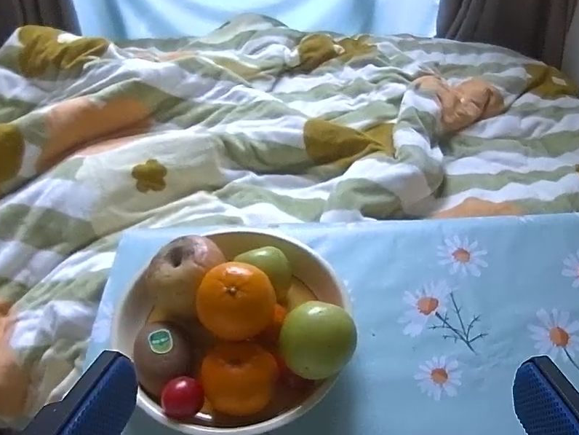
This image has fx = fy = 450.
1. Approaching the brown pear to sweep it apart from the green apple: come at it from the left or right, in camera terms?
right
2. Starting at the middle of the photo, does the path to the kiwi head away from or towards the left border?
towards
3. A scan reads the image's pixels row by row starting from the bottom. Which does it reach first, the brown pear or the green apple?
the green apple
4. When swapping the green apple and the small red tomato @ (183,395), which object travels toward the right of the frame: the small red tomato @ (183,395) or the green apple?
the small red tomato
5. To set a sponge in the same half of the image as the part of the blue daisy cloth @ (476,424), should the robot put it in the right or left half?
right
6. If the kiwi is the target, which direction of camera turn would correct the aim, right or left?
left
